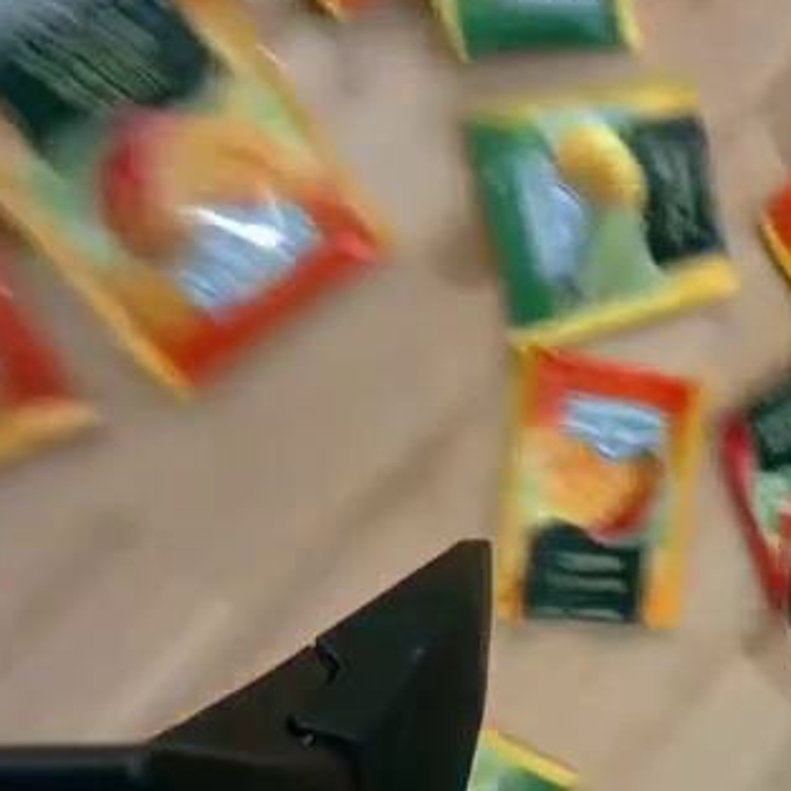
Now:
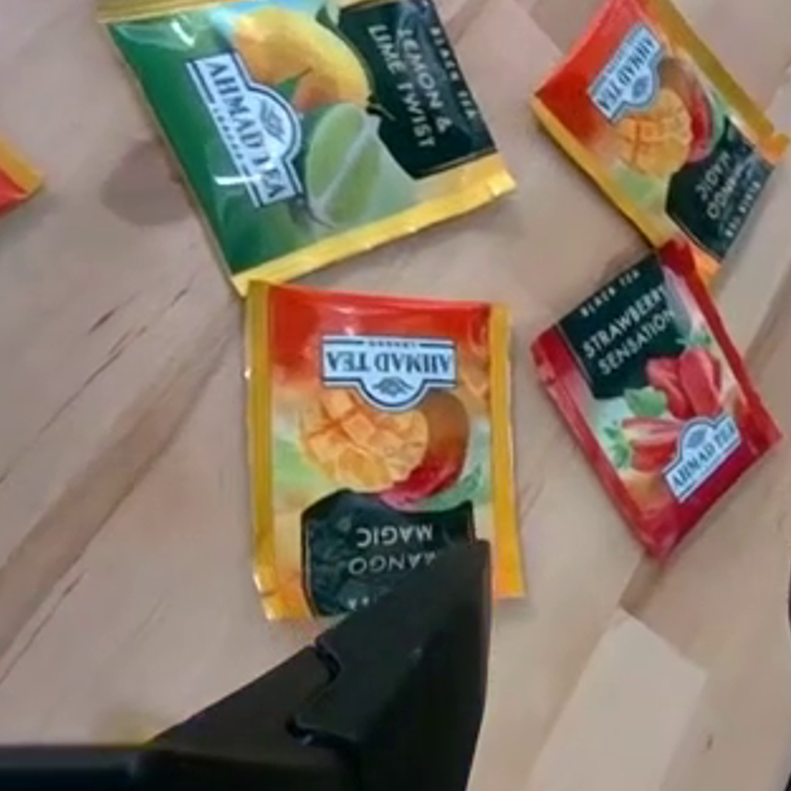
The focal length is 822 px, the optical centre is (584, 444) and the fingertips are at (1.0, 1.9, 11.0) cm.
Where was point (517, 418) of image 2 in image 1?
[697, 480]
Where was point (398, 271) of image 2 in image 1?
[632, 344]
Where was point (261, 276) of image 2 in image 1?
[533, 338]
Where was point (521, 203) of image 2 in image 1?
[735, 297]
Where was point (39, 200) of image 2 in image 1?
[388, 258]
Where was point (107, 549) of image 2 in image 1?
[383, 541]
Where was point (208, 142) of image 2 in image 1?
[517, 227]
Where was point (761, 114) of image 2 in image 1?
out of view
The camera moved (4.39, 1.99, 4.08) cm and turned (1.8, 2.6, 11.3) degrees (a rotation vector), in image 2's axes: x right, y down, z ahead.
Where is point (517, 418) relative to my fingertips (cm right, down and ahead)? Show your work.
Match in image 1: (697, 480)
Lens distortion: small
Without the rotation = (697, 480) rotated by (-1.8, -2.6, -11.3) degrees = (667, 486)
Shift in x = 667 - 517 = 150 px
Pixels from centre = 667 - 584 = 83 px
Depth = (focal length * move right - pixels from centre * move ahead) / shift = (822 * 4.39 - 83 * 4.08) / 150 = (3608.58 - 338.64) / 150 = 3269.94 / 150 = 21.8 cm
Right of the camera = (x - centre x) * depth / focal length = (517 - 584) * 21.8 / 822 = -1.8 cm
Down from the camera = (y - centre y) * depth / focal length = (418 - 444) * 21.8 / 822 = -0.7 cm
From the fingertips = (right, down, depth) - fingertips = (-1.8, -0.7, 21.8) - (1.0, 1.9, 11.0) = (-2.8, -2.6, 10.8) cm
Between the fingers? no
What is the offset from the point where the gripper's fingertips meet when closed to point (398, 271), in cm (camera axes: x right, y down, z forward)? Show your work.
Match in image 1: (632, 344)
Lens distortion: small
Without the rotation = (632, 344) rotated by (-1.8, -2.6, -11.3) degrees = (577, 366)
Shift in x = 577 - 398 = 179 px
Pixels from centre = 577 - 584 = -7 px
Depth = (focal length * move right - pixels from centre * move ahead) / shift = (822 * 4.39 - (-7) * 4.08) / 179 = (3608.58 - (-28.56)) / 179 = 3637.14 / 179 = 20.3 cm
Right of the camera = (x - centre x) * depth / focal length = (398 - 584) * 20.3 / 822 = -4.6 cm
Down from the camera = (y - centre y) * depth / focal length = (271 - 444) * 20.3 / 822 = -4.3 cm
From the fingertips = (right, down, depth) - fingertips = (-4.6, -4.3, 20.3) - (1.0, 1.9, 11.0) = (-5.6, -6.2, 9.3) cm
Between the fingers? no
